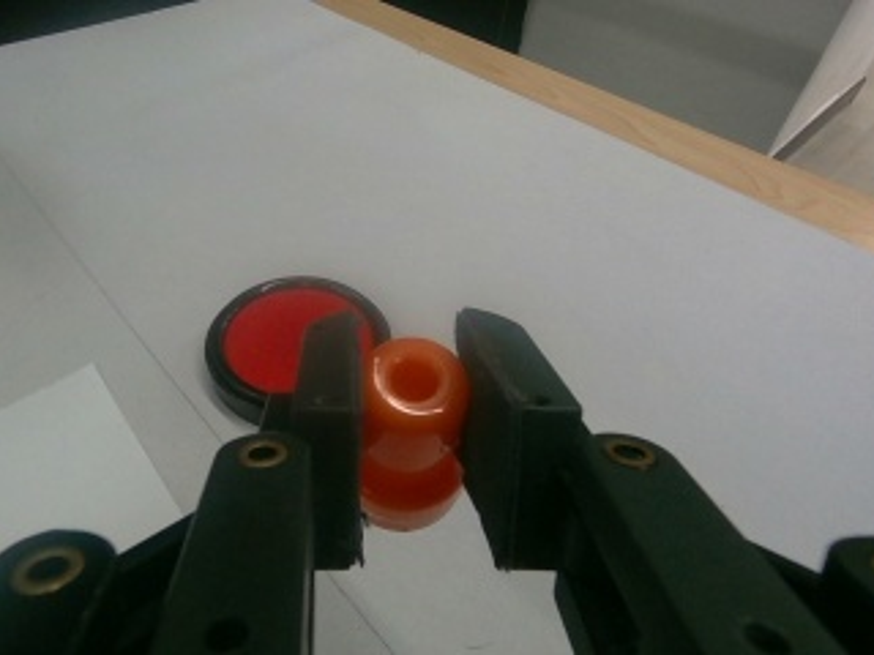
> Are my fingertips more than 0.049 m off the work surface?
yes
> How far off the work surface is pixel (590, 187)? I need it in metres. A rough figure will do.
It's 0.00 m up.
